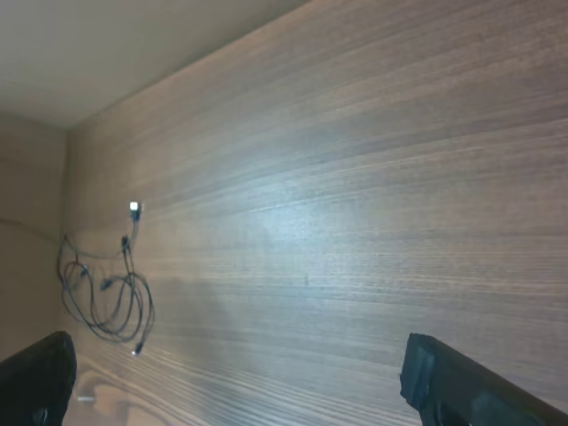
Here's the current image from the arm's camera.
Please tell me the depth of the spot at pixel (402, 302) as seen from the camera. No need to be exact.
roughly 42 centimetres
How much is the distance from the spot at pixel (288, 388) to the spot at pixel (402, 302)? No need to be exact.
roughly 19 centimetres
Which is closer to the camera if you compare the spot at pixel (510, 275) and the spot at pixel (43, 347)?
the spot at pixel (43, 347)
Is the spot at pixel (12, 197) or is the spot at pixel (162, 28) the farther one from the camera?
the spot at pixel (12, 197)
Range to the spot at pixel (59, 144)? No need to be exact.
roughly 94 centimetres
